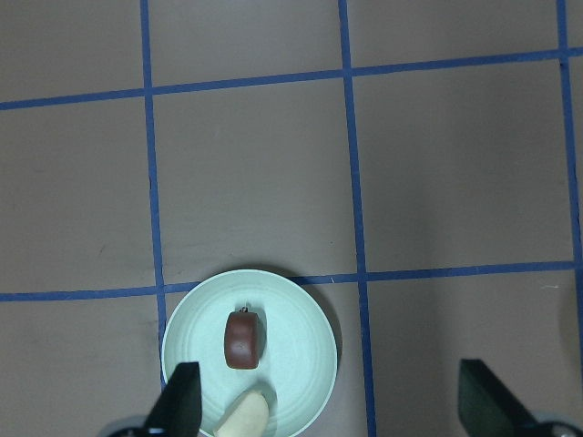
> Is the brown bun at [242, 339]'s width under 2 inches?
Yes.
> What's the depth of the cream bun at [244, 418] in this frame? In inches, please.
18.1 inches.
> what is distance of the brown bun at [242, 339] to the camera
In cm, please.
46.2 centimeters.
